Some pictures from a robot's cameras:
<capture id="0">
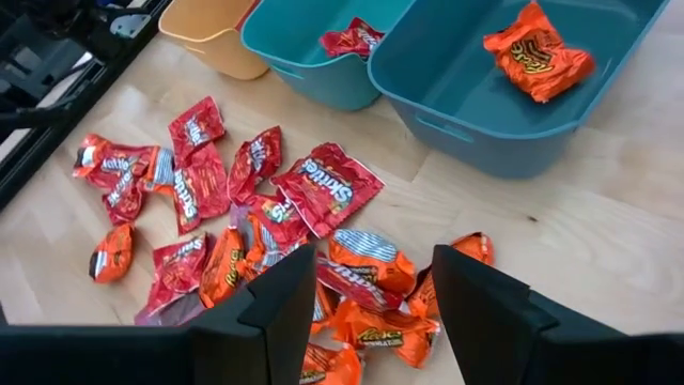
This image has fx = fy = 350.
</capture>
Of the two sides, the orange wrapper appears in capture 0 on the right.
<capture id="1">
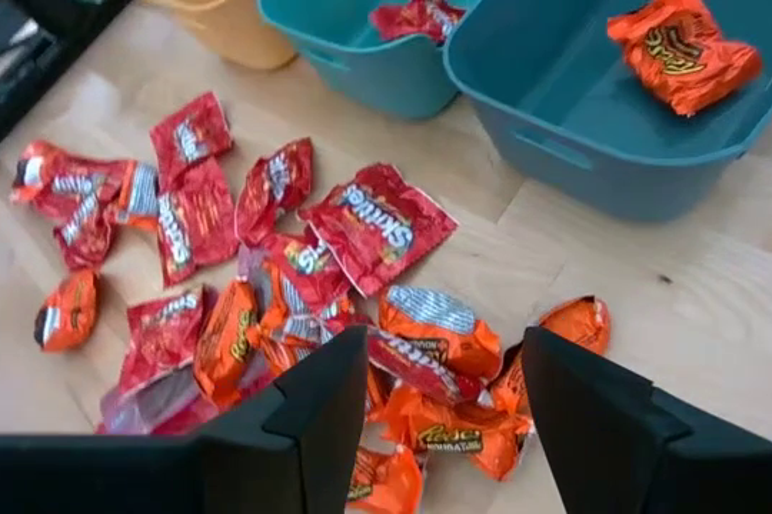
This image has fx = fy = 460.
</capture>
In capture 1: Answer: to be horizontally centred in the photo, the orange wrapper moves left.
